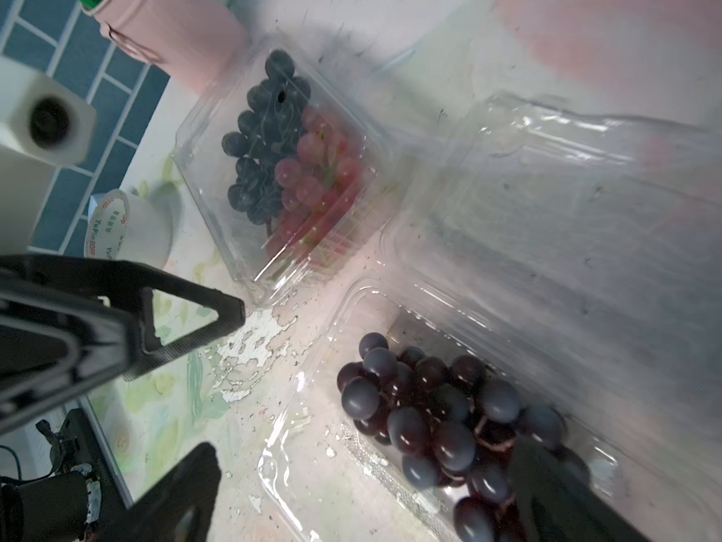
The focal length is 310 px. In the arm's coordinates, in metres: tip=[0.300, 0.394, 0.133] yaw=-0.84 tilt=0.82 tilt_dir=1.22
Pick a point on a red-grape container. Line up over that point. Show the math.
Red-grape container: at (285, 160)
Spot straight below the gripper: (403, 422)
Gap right in the picture ~ -0.077 m
Gap up in the picture ~ 0.143 m
Picture right, in the arm's axes = (cos(yaw), sin(yaw)) = (cos(-0.84), sin(-0.84)) = (0.667, -0.745)
Picture up, in the arm's axes = (-sin(yaw), cos(yaw)) = (0.745, 0.667)
Move = gap right * picture right + gap up * picture up = -0.077 * (0.667, -0.745) + 0.143 * (0.745, 0.667) = (0.055, 0.153) m
Goal = tip + move = (0.300, 0.394) + (0.055, 0.153) = (0.355, 0.547) m
Distance to move = sqrt(0.055**2 + 0.153**2) = 0.163 m
Lined up to begin with (within 0.02 m)? 0.163 >= 0.02, so no
